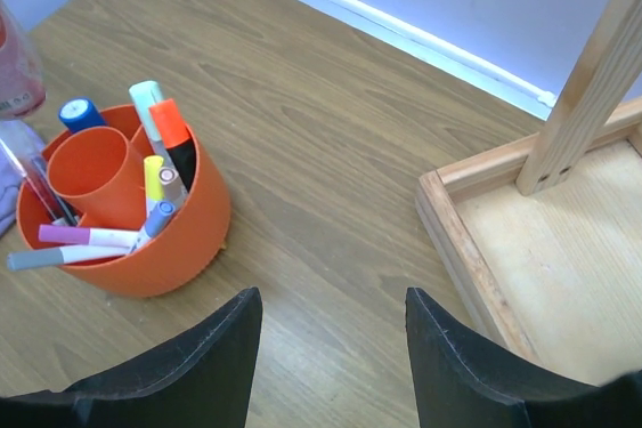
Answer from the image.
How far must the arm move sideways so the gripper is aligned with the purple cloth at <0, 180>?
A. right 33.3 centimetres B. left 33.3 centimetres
B
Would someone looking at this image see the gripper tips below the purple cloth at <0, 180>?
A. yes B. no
A
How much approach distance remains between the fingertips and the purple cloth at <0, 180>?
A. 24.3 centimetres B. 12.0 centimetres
A
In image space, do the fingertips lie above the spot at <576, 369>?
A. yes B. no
A
